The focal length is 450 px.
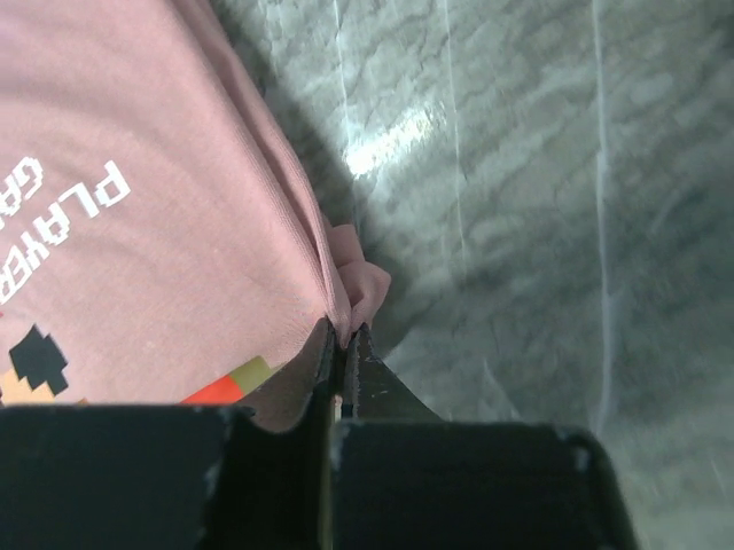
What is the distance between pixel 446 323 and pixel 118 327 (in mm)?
116

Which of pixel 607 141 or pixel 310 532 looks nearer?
pixel 310 532

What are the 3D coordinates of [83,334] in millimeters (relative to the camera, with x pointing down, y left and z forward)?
(20, 103, 162)

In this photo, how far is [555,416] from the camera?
15.2cm

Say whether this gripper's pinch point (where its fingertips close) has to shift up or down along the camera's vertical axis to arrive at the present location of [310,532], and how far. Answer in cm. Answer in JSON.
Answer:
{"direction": "down", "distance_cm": 2.4}

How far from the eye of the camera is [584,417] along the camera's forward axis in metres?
0.15

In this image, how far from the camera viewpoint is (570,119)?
0.415 ft

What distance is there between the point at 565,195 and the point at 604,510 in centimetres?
11.8

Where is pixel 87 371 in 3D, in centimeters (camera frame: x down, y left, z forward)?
(3.5, 10.3, 16.5)

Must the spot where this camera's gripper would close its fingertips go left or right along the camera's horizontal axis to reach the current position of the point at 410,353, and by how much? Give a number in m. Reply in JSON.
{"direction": "right", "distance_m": 0.022}

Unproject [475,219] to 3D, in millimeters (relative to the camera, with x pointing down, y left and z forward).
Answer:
(-19, -35, 143)

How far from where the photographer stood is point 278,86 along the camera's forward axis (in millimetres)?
152

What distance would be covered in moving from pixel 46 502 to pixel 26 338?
17.8 centimetres

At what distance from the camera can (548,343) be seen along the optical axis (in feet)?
0.48

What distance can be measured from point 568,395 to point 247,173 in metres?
0.13

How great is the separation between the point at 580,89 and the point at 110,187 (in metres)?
0.15

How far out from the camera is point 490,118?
13.3 cm

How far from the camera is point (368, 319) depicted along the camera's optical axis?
5.58 inches

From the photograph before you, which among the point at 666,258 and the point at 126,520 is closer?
the point at 126,520

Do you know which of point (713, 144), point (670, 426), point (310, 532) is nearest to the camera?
point (310, 532)

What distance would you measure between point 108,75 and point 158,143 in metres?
0.03

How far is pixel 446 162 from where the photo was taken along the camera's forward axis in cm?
14.1

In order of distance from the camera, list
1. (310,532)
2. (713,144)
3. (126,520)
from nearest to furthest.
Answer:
(126,520), (310,532), (713,144)

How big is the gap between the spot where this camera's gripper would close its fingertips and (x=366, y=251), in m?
0.03

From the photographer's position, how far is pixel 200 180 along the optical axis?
14.3 centimetres

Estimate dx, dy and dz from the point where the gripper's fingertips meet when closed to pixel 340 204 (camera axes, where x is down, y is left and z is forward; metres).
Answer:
(-0.043, 0.003, 0.007)
